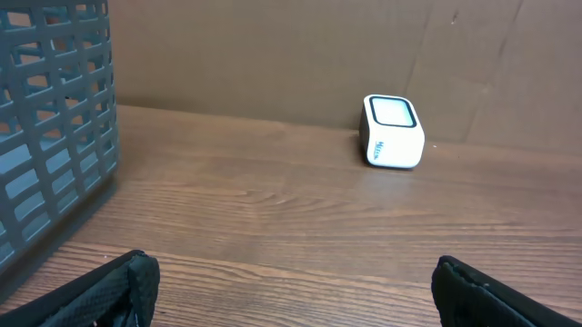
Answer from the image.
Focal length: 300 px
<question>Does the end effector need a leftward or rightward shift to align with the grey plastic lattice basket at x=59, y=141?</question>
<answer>Left</answer>
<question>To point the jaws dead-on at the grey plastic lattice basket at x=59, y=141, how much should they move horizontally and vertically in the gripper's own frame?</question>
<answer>Left by 20.5 cm, down by 2.3 cm</answer>
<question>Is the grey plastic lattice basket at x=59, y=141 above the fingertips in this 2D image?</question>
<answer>Yes</answer>
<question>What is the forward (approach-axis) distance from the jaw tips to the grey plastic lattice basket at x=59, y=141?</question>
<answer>About 17.0 cm</answer>
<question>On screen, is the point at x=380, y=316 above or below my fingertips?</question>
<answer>Below</answer>
